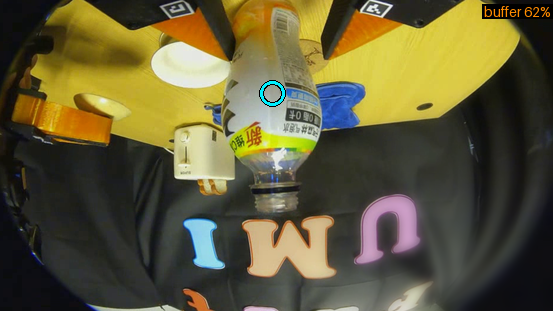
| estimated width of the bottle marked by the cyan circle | 57 millimeters |
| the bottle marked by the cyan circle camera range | 93 millimeters |
